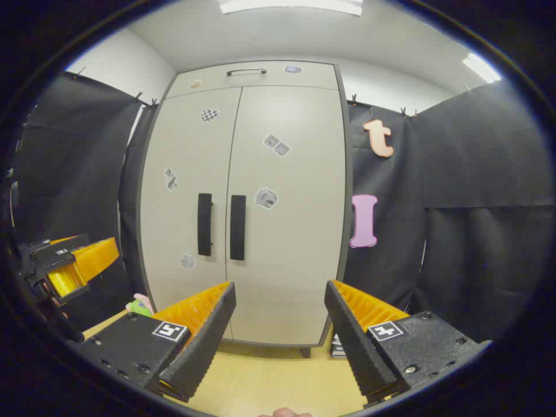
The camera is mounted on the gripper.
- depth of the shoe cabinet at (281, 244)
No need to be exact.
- 387 mm
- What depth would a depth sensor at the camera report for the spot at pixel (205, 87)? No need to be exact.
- 394 mm
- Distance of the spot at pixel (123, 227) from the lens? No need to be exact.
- 840 mm
